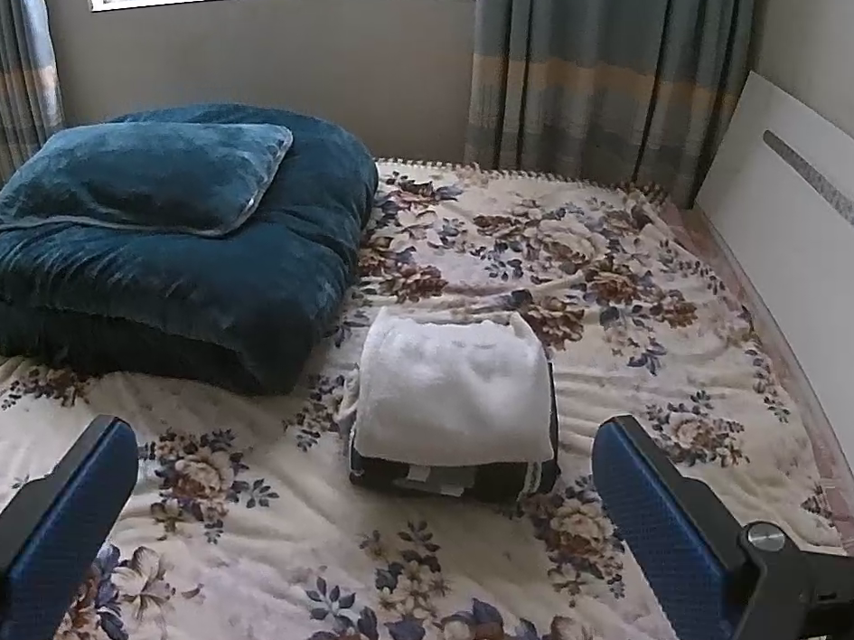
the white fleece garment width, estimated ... 24.7 centimeters.
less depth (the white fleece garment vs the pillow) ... The white fleece garment.
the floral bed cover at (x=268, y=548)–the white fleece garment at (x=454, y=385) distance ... 33.8 centimeters.
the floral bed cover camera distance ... 67.7 centimeters.
